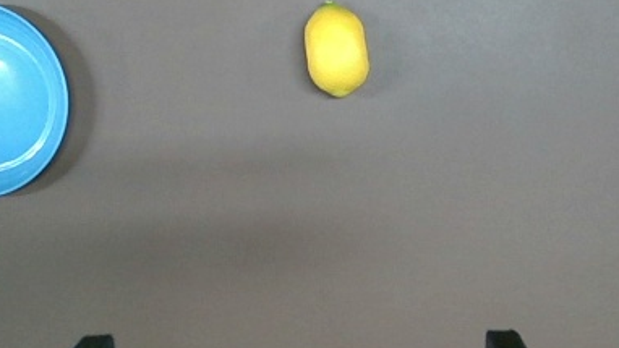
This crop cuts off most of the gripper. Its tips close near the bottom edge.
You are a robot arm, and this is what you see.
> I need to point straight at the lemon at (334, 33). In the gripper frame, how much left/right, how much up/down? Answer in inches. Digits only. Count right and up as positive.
[0.2, 3.3]
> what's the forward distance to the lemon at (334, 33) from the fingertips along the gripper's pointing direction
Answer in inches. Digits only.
16.5
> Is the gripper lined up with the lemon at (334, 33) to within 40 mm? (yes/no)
no
